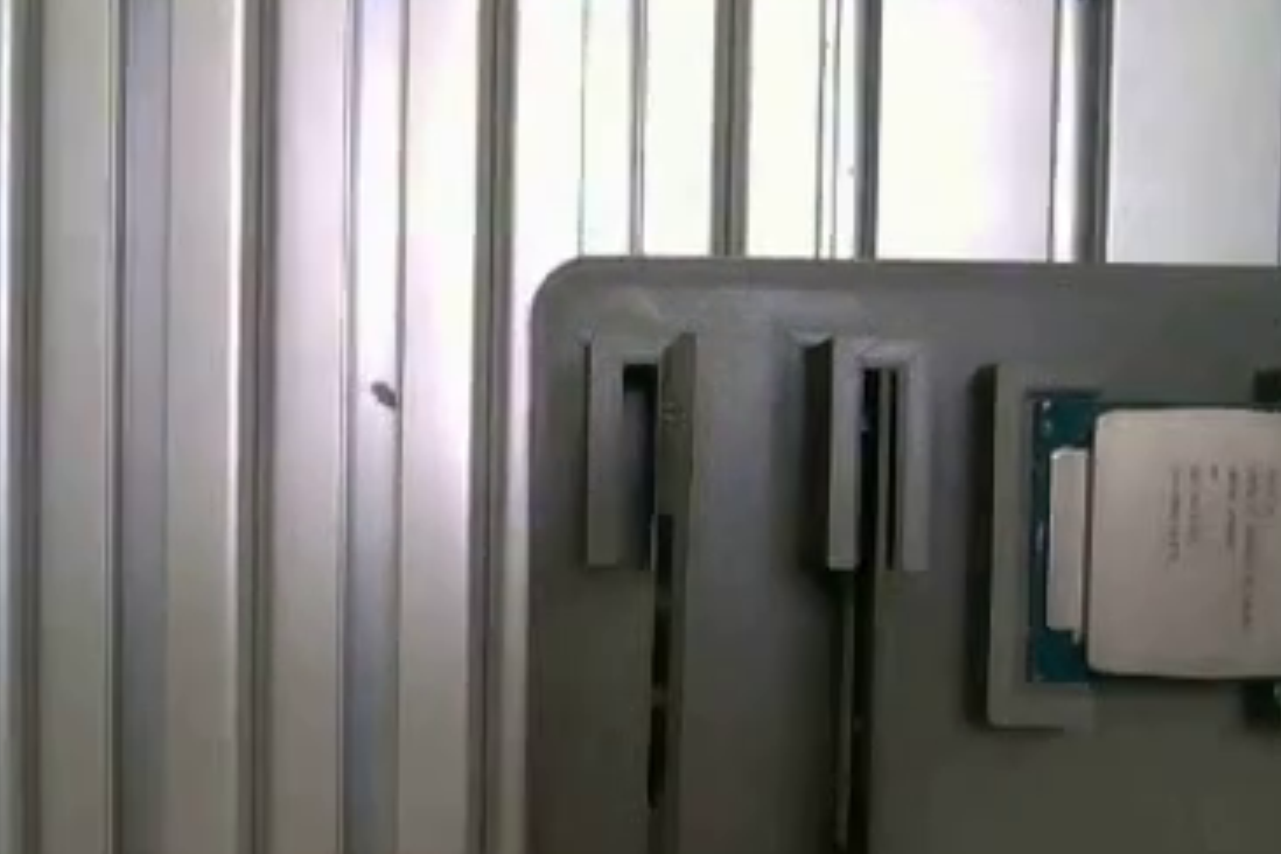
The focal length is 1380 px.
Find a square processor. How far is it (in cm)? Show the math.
Location: (1195, 530)
Edge pixels: (1195, 679), (1199, 406)
Size in pixels = √((1199 − 1195)² + (679 − 406)²) = 273 px
Actual size ≈ 4.3 cm
Depth = focal length × actual size / size in pixels = 1380 × 4.3 / 273 = 21.7 cm
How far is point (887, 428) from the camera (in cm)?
20.7
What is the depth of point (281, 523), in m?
0.24
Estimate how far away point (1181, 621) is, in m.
0.21
